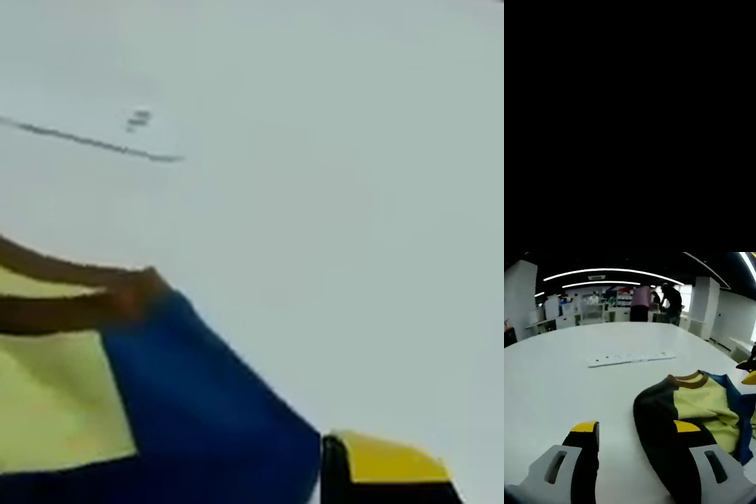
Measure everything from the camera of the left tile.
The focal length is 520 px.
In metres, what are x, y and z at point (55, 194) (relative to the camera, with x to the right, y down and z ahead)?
(-0.116, -0.034, 0.290)

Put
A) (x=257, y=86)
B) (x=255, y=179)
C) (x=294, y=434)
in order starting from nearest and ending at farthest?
(x=294, y=434), (x=255, y=179), (x=257, y=86)

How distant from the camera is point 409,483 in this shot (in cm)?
9.3

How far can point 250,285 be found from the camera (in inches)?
10.36

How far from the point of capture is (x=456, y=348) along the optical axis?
25.2 centimetres

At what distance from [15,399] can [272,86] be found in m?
0.31

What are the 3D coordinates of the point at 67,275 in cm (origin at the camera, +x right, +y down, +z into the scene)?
(-9.0, 1.2, 24.4)

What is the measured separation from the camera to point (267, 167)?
0.33m

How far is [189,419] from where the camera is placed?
0.20 meters

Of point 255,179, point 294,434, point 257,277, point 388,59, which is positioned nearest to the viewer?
point 294,434

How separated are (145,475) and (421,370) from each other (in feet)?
0.46

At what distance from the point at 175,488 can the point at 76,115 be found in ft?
0.91

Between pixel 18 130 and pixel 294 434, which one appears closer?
pixel 294 434

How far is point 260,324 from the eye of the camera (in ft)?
0.81

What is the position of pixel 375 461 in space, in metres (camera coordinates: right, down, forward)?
(0.028, 0.042, 0.100)

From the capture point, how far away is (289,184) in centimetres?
32.3

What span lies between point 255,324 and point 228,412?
0.178 ft

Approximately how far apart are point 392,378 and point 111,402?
0.13 m

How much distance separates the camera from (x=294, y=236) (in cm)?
29.2

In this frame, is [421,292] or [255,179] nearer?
[421,292]

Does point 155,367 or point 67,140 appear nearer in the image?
point 155,367

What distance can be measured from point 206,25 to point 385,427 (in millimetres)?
419

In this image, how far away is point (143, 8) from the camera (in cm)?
51.2
